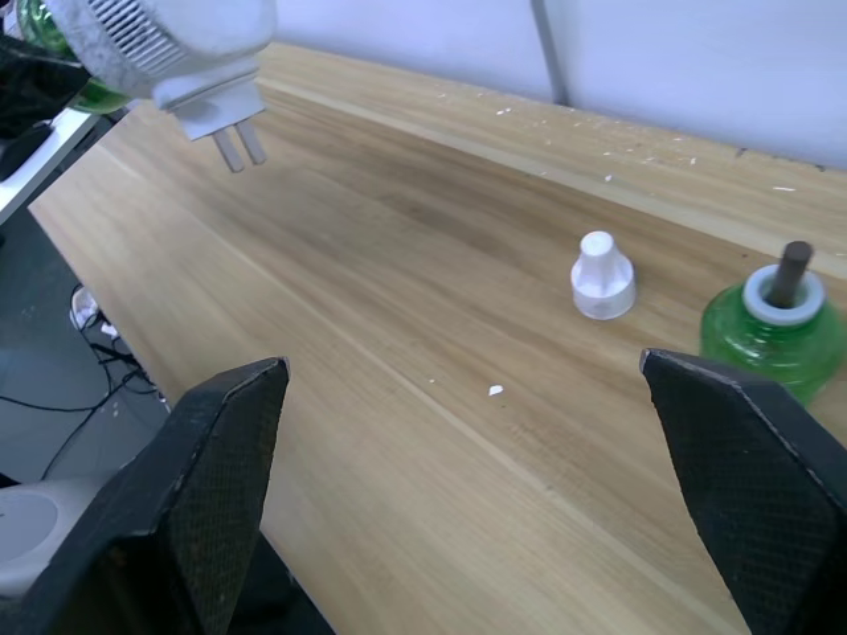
Would the small white cap at (601, 274) go between two walls 10 mm apart? no
Is the small white cap at (601, 274) or is the green bottle at (774, 327) the farther one from the camera? the small white cap
